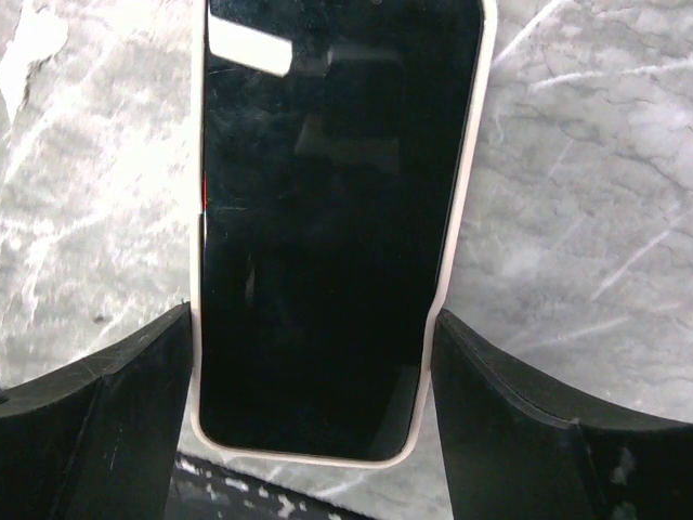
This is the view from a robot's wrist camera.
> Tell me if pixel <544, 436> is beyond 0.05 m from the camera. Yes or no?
Yes.
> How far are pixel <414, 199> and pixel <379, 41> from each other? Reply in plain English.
Roughly 0.043 m in a straight line.
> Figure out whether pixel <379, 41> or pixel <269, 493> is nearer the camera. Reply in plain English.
It's pixel <379, 41>.
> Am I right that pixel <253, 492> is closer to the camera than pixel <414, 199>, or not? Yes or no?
No.
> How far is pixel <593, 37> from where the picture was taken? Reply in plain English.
The camera is 0.127 m from pixel <593, 37>.
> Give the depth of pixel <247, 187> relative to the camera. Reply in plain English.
0.132 m or so.
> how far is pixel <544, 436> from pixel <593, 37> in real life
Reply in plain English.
They're about 0.111 m apart.
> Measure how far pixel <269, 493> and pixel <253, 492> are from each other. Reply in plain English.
My estimate is 0.006 m.
